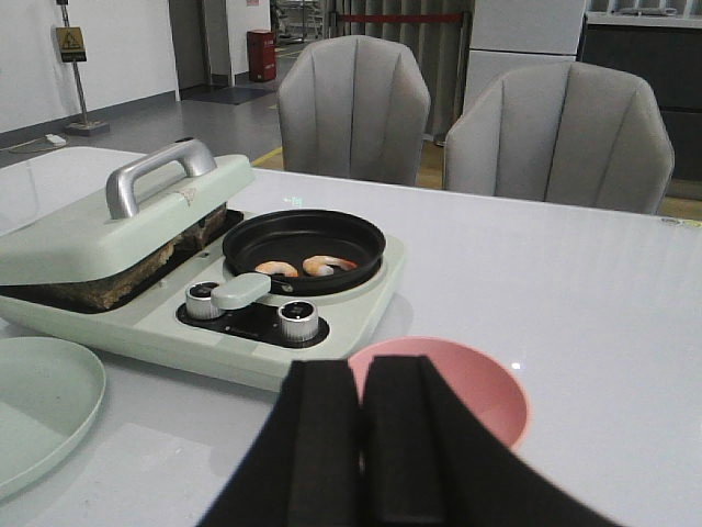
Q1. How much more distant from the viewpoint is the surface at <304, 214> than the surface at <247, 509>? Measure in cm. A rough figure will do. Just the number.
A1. 54

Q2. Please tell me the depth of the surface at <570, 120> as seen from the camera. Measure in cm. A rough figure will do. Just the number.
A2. 124

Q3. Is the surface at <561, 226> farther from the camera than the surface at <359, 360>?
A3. yes

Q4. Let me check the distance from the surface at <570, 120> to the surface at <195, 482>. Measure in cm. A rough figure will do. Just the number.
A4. 115

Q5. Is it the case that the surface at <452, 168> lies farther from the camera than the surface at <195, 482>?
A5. yes

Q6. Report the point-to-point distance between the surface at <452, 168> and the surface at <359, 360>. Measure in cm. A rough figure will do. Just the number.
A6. 92

